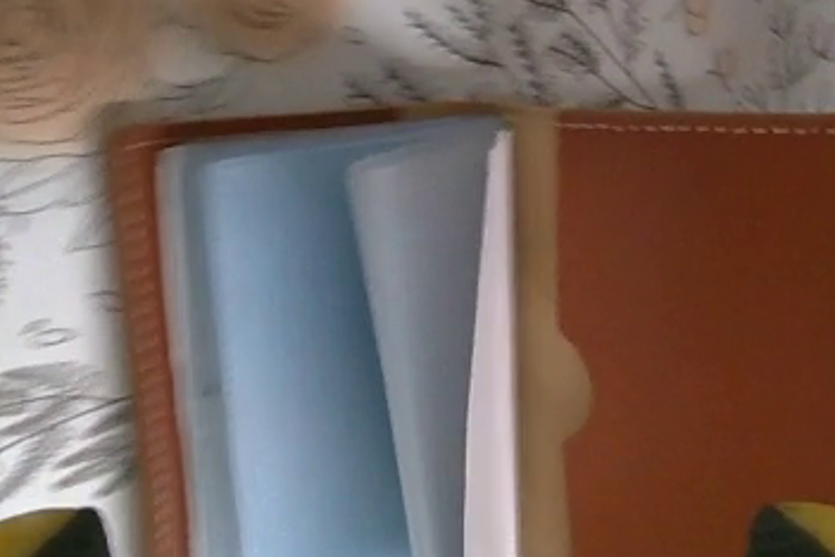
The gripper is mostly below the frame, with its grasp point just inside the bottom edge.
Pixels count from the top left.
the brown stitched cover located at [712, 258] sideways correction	right: 49mm
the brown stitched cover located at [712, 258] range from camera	156mm
